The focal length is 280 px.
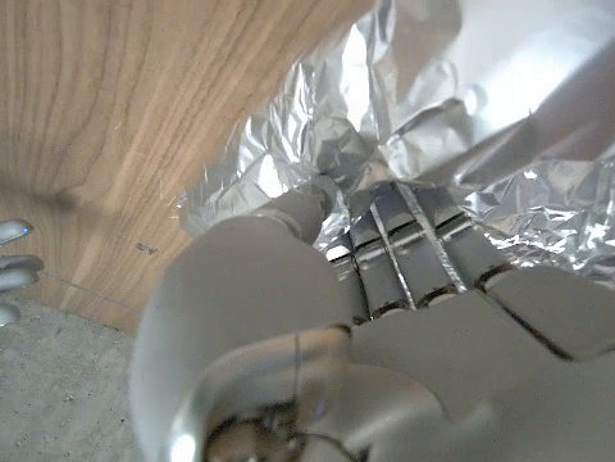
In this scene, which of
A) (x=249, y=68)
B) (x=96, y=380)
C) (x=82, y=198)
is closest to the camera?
(x=249, y=68)

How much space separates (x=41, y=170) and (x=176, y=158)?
0.466ft

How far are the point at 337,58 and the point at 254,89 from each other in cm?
5.2

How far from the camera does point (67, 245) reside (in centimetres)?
38.8

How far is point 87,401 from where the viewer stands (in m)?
0.662

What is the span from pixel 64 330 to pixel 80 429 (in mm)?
189

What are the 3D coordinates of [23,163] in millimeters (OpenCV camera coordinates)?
(-235, -51, 272)

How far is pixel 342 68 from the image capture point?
127 mm

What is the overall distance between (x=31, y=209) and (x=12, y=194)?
0.84 inches

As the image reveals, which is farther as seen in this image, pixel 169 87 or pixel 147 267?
pixel 147 267

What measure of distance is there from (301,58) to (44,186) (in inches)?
11.17

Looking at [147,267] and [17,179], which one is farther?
[147,267]

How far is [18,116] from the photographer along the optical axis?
228mm

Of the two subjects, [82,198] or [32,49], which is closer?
[32,49]

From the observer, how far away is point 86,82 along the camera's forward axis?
189 mm

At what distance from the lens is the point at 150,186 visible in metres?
0.252

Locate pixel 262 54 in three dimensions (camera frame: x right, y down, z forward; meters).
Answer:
(-0.021, -0.080, 0.146)

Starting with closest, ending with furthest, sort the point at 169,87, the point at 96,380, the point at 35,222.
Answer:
the point at 169,87
the point at 35,222
the point at 96,380

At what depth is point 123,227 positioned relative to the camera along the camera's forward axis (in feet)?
1.047

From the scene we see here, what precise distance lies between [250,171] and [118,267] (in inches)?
12.49

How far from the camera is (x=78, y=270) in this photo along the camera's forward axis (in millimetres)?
451

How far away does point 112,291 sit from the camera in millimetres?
494

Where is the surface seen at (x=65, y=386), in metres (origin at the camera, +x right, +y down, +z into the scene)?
(-0.494, 0.297, 0.651)
